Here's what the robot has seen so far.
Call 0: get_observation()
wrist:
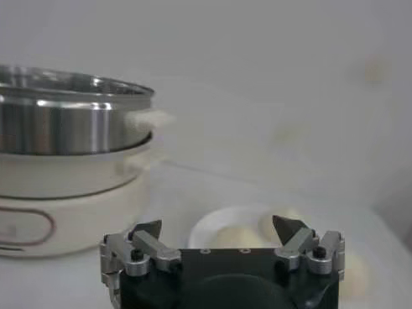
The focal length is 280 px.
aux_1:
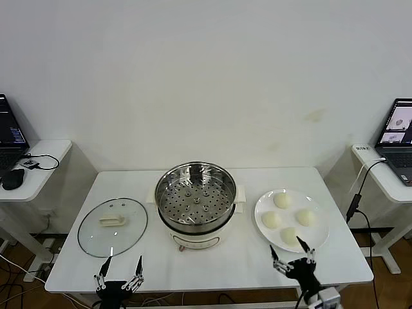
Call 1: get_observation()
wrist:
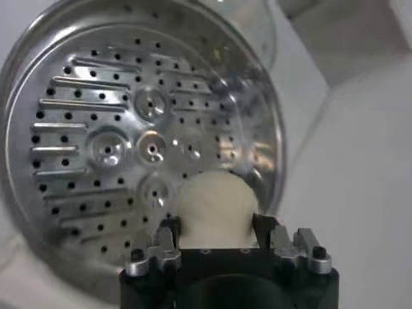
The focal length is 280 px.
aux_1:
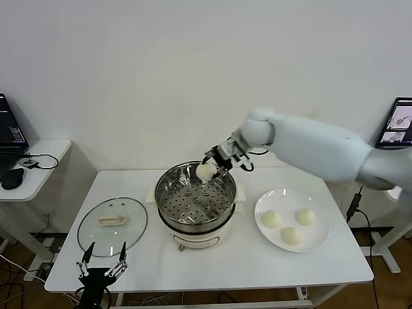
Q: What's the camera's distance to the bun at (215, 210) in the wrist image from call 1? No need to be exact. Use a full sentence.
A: The depth of the bun at (215, 210) in the wrist image from call 1 is 224 mm.
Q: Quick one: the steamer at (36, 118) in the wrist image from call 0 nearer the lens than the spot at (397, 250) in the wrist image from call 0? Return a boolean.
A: True
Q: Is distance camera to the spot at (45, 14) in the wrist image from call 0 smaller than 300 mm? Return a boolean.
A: False
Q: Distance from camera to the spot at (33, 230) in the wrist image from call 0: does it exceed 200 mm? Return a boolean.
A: True
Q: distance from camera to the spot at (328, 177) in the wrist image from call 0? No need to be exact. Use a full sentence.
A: The picture puts the spot at (328, 177) in the wrist image from call 0 at a depth of 684 mm.
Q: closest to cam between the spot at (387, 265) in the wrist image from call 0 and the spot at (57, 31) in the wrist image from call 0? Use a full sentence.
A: Looking at the spot at (387, 265) in the wrist image from call 0 and the spot at (57, 31) in the wrist image from call 0, the camera sits closer to the spot at (387, 265) in the wrist image from call 0.
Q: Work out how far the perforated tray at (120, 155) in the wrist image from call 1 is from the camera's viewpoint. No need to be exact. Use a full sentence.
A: The estimated depth of the perforated tray at (120, 155) in the wrist image from call 1 from the camera is 305 mm.
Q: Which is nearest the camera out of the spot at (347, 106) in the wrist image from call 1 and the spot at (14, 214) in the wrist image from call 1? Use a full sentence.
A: Out of the spot at (347, 106) in the wrist image from call 1 and the spot at (14, 214) in the wrist image from call 1, closest to the camera is the spot at (14, 214) in the wrist image from call 1.
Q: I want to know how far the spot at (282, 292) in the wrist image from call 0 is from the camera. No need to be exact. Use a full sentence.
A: The estimated depth of the spot at (282, 292) in the wrist image from call 0 from the camera is 129 mm.
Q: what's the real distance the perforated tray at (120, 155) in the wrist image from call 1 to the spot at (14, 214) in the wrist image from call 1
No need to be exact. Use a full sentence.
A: The estimated distance from the spot at (14, 214) in the wrist image from call 1 to the perforated tray at (120, 155) in the wrist image from call 1 is 112 mm.
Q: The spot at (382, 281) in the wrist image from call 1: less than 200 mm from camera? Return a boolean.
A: False
